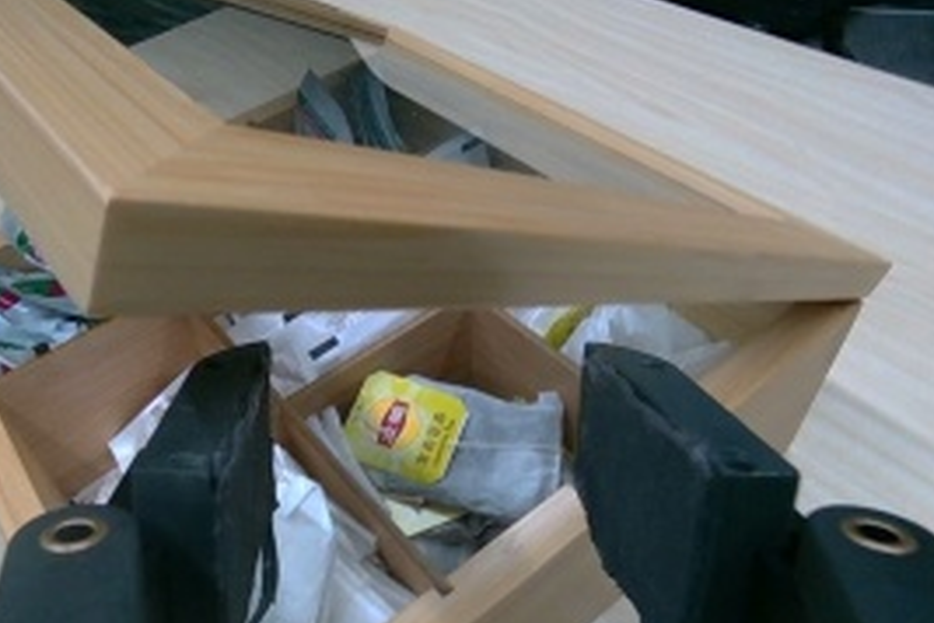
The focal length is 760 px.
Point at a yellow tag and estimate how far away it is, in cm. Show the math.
Location: (404, 425)
Edges: (354, 410), (453, 445)
Size in pixels = √((453 - 354)² + (445 - 410)²) = 105 px
Physical size ≈ 3.0 cm
Depth = focal length × physical size / size in pixels = 760 × 3.0 / 105 = 21.7 cm
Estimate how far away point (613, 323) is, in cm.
22.1
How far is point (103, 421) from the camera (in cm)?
26.7
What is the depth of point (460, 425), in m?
0.218
